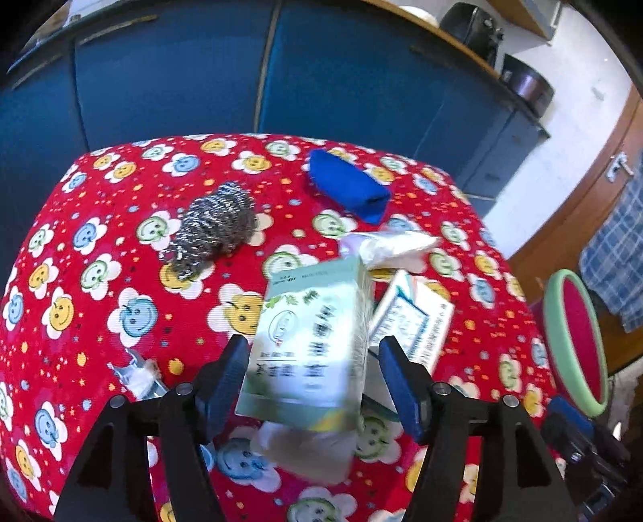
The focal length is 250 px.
The folded blue cloth — real length? In centimetres, please. Return JSON.

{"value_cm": 8.0}

Give me the direct distance from the crumpled white bag seen at (x=398, y=245) to the foil scrap seen at (x=137, y=374). In centimetres, please. Return JSON.

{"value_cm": 18.3}

Find the distance between the steel scourer and the camera. In centimetres, please. Return JSON.

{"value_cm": 14.0}

